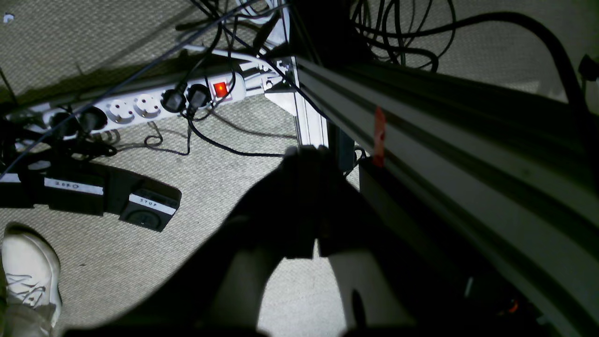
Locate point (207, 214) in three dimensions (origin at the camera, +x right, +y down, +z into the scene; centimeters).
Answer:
(-26.0, 11.6, 67.9)

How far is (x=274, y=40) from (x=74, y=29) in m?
0.352

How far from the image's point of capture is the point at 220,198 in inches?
26.09

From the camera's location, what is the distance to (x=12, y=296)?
581 millimetres

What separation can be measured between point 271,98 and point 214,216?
1.170 feet

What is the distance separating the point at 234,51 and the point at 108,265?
0.659 meters

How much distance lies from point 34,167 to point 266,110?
18.86 inches

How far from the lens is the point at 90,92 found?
47.7 cm

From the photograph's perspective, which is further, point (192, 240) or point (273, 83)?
point (192, 240)

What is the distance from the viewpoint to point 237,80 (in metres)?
0.498

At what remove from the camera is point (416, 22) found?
22.54 inches

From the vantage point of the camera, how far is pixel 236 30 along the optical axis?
1.573ft

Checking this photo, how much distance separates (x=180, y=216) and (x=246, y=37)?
465 mm

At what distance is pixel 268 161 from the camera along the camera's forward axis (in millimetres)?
634

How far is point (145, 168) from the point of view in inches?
22.68

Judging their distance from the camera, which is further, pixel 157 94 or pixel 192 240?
pixel 192 240

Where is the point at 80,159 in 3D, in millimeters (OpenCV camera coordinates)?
(-474, -24, 533)

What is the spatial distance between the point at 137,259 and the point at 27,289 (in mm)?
236

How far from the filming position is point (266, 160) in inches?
24.75

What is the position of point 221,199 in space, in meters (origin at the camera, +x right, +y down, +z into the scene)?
(-0.217, 0.074, 0.665)

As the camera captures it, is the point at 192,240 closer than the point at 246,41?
No
